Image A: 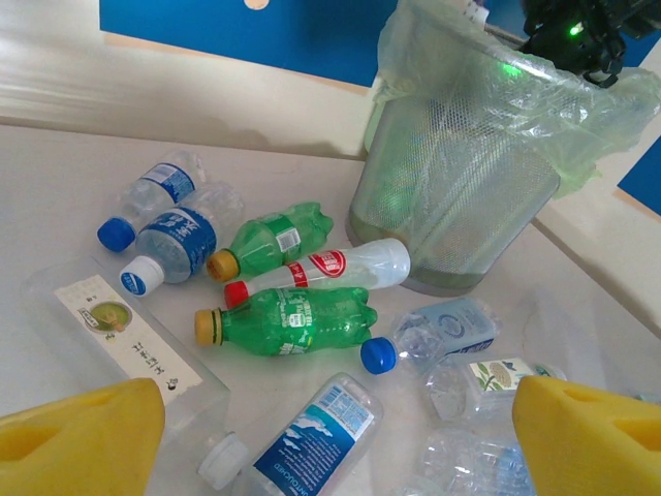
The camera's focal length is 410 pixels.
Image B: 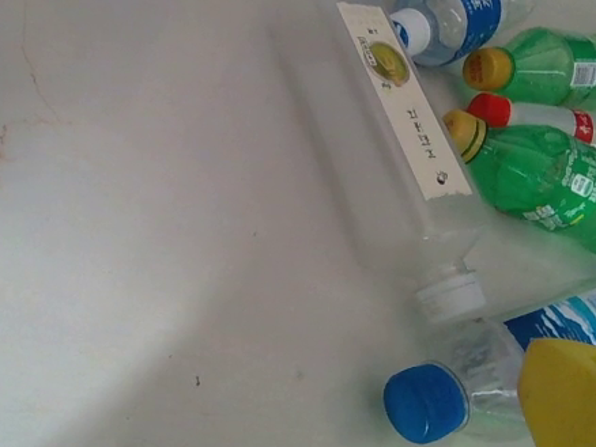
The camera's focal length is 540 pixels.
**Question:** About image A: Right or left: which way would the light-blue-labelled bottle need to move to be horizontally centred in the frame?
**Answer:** Right

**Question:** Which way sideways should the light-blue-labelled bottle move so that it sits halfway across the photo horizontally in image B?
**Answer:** Left

